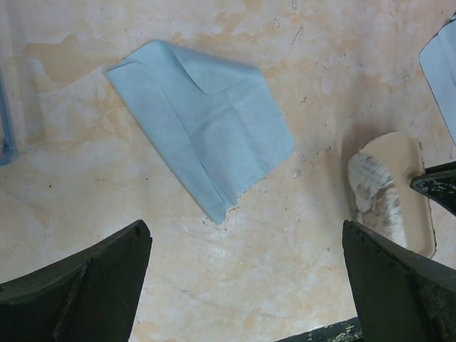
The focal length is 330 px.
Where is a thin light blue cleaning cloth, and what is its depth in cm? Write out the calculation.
Position in the image: (207, 111)
Edges: (160, 41), (257, 180)
Size in pixels = √((257 - 160)² + (180 - 41)²) = 169 px
Physical size ≈ 13.1 cm
Distance = focal length × physical size / size in pixels = 330 × 13.1 / 169 = 25.6 cm
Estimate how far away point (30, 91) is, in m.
0.204
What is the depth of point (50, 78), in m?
0.208
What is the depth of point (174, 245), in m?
0.261
